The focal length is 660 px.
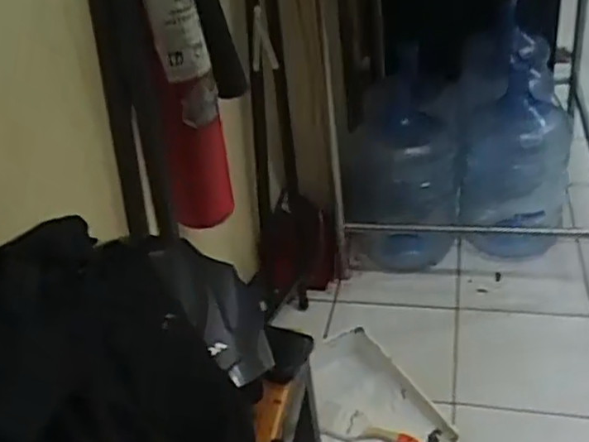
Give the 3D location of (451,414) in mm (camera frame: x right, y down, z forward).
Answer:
(336, 414, 1438)

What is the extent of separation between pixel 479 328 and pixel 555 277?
9.02 inches

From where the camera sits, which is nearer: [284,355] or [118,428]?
[118,428]

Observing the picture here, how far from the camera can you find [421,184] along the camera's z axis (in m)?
1.691

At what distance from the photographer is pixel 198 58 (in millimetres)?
1056

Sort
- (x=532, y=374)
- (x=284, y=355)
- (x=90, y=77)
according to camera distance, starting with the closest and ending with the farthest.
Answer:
(x=284, y=355), (x=90, y=77), (x=532, y=374)

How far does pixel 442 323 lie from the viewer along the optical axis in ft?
5.523

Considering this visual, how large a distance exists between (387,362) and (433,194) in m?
0.460

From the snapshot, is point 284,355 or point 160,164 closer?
point 284,355

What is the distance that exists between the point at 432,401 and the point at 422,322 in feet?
0.880

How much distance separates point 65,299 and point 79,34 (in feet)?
1.547

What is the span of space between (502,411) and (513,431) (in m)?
0.061

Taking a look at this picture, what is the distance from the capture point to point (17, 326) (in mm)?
610

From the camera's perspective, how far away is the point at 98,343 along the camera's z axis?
619 mm

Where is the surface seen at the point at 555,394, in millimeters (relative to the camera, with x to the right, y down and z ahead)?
(549, 365, 1422)

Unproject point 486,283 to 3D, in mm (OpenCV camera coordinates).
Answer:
(491, 160, 1720)

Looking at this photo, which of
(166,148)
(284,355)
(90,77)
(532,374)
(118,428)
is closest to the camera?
(118,428)

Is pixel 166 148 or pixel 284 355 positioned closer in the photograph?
pixel 284 355

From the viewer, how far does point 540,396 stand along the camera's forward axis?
1.430 meters

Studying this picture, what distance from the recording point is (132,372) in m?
0.621

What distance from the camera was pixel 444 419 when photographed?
1.426 m

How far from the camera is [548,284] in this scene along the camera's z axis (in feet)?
5.422

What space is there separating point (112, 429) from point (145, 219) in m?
0.584
